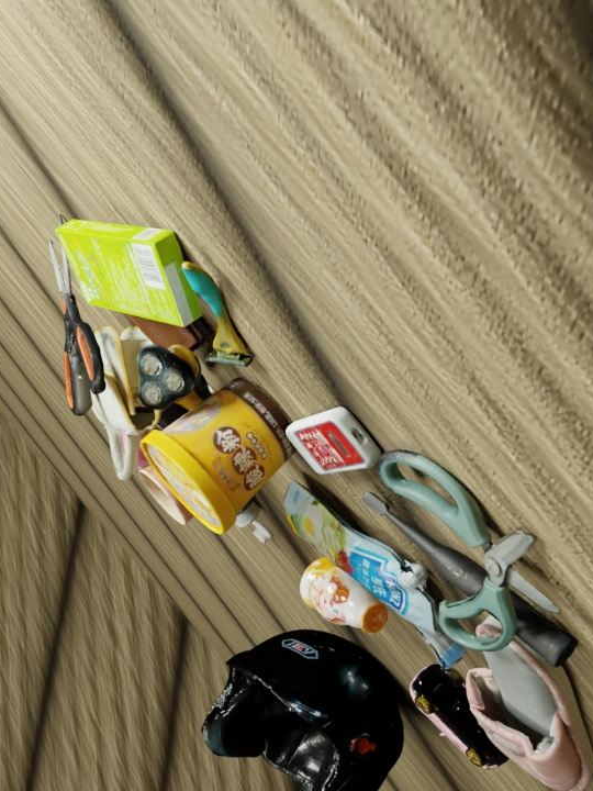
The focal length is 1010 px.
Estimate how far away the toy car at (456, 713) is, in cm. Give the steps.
Opposite edges: (421, 670), (500, 765)
True size across the view ≈ 13.1 cm
Size in pixels = √((500 - 421)² + (765 - 670)²) = 124 px
Depth = focal length × true size / size in pixels = 1010 × 13.1 / 124 = 106.7 cm
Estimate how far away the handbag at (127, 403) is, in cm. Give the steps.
Opposite edges: (124, 328), (123, 480)
True size across the view ≈ 17.3 cm
Size in pixels = √((124 - 123)² + (480 - 328)²) = 152 px
Depth = focal length × true size / size in pixels = 1010 × 17.3 / 152 = 115.0 cm
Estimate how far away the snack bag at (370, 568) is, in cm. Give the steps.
Opposite edges: (285, 494), (435, 609)
True size across the view ≈ 18.7 cm
Size in pixels = √((435 - 285)² + (609 - 494)²) = 189 px
Depth = focal length × true size / size in pixels = 1010 × 18.7 / 189 = 99.9 cm
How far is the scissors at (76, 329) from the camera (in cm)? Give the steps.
Opposite edges: (54, 241), (74, 413)
True size across the view ≈ 19.0 cm
Size in pixels = √((74 - 54)² + (413 - 241)²) = 173 px
Depth = focal length × true size / size in pixels = 1010 × 19.0 / 173 = 110.9 cm
